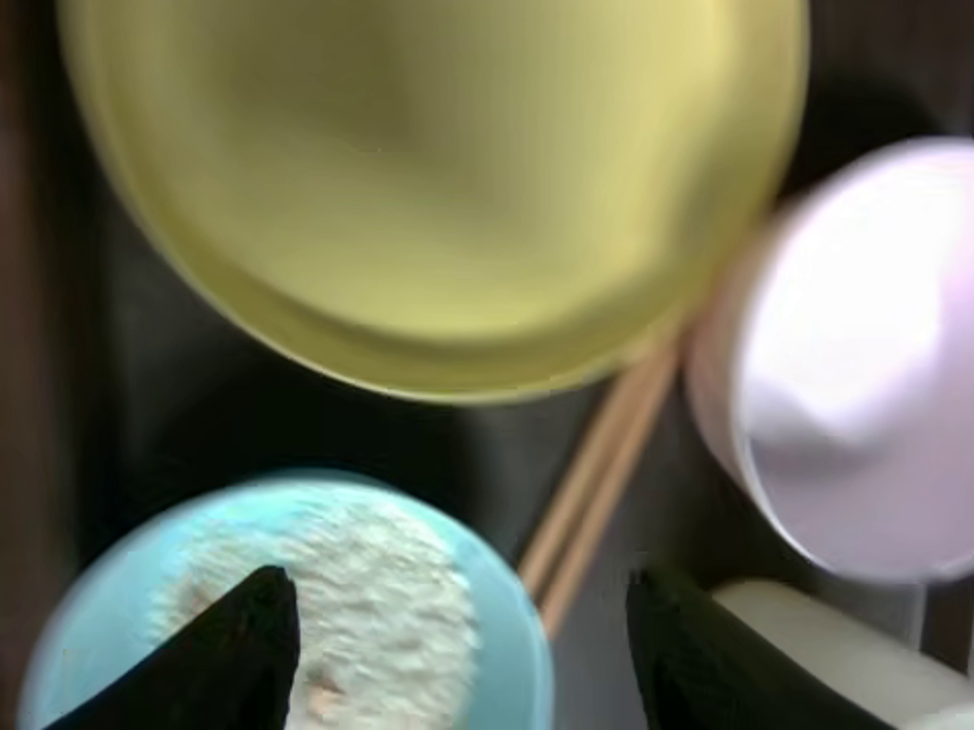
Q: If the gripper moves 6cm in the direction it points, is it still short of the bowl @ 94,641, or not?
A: No.
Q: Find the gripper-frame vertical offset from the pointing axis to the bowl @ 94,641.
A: Move the gripper 6.2cm down.
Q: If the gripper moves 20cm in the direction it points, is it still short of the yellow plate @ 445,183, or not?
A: No.
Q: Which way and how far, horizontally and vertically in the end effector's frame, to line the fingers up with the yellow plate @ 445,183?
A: It's 0.3cm left and 3.6cm up.
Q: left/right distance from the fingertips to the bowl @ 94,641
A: I'd say 9.1cm left.
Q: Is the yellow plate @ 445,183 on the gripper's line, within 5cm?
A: Yes.
